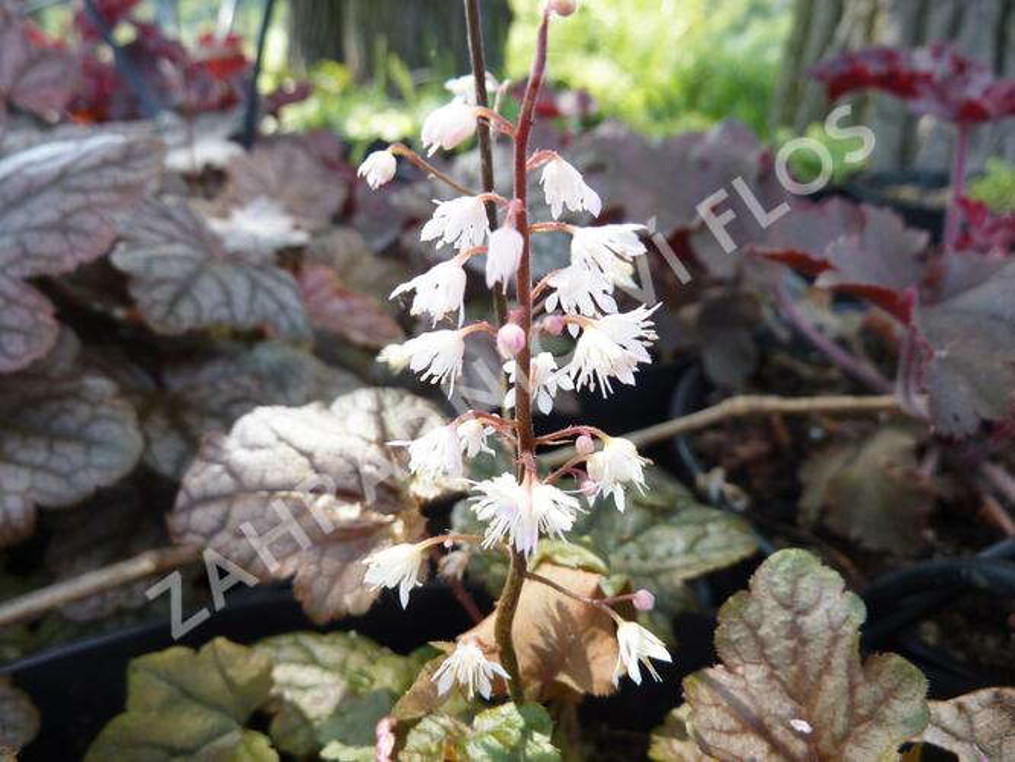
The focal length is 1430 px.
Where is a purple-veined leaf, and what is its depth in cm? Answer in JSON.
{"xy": [310, 489], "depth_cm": 38.1}
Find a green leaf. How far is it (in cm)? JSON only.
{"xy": [332, 688], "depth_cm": 37.9}
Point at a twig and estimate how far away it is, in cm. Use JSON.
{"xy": [744, 410], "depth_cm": 49.4}
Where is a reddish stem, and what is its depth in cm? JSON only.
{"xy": [957, 185], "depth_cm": 55.9}
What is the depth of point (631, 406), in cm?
58.3
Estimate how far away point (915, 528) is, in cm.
47.1
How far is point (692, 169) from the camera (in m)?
0.547
